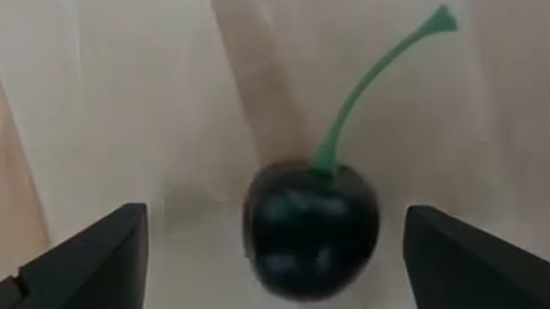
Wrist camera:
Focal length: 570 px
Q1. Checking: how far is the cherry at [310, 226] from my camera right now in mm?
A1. 118 mm.

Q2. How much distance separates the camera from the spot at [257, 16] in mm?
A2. 131 mm.

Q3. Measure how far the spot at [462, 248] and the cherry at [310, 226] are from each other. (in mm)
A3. 36 mm.

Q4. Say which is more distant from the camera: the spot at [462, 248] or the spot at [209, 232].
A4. The spot at [209, 232].

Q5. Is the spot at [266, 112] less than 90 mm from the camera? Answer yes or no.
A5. No.

